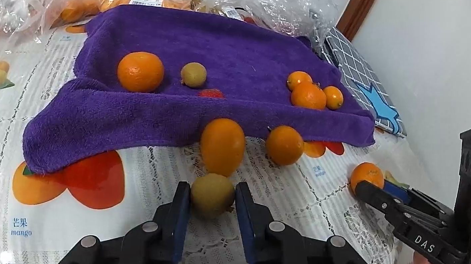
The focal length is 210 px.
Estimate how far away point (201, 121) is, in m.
0.142
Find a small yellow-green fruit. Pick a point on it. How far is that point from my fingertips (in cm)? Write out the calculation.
Where the fingertips would meet: pixel (212, 188), depth ≈ 13.1 cm
Small yellow-green fruit: pixel (212, 198), depth ≈ 10.9 cm
Ahead = object depth - fingertip depth = 10.9 - 13.1 = -2.2 cm
Right of the fingertips ≈ 0.0 cm
Down from the fingertips ≈ 0.0 cm
Straight-line distance = sqrt(ahead^2 + right^2 + down^2) = sqrt((-2.2)^2 + 0.0^2 + 0.0^2) = 2.2 cm
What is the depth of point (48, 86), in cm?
14.6
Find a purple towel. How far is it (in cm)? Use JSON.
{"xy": [216, 45], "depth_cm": 27.7}
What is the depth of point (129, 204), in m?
0.111
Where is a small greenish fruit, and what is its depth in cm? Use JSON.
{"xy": [193, 75], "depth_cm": 18.3}
